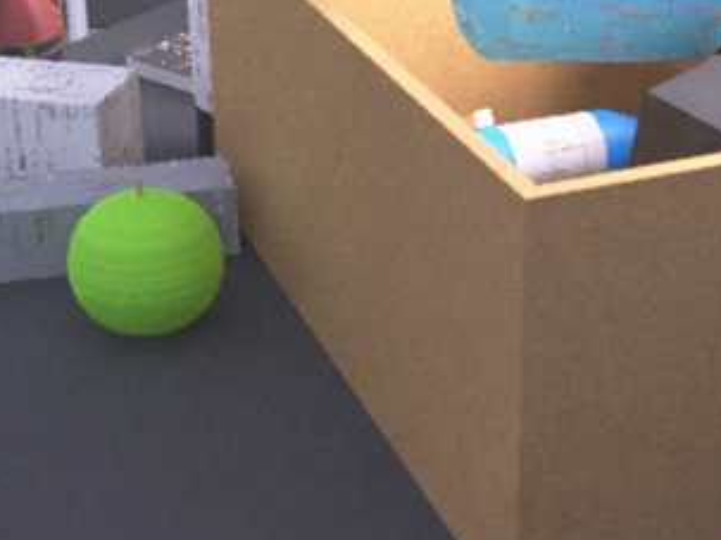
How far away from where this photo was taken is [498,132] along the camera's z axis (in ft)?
2.876

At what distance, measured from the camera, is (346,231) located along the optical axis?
700mm

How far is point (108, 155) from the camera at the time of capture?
876mm

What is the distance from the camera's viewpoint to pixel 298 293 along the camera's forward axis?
793mm

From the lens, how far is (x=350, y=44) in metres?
0.648

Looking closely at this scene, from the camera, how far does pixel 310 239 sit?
2.479 ft

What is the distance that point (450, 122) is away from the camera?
567 millimetres

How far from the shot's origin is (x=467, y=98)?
37.10 inches
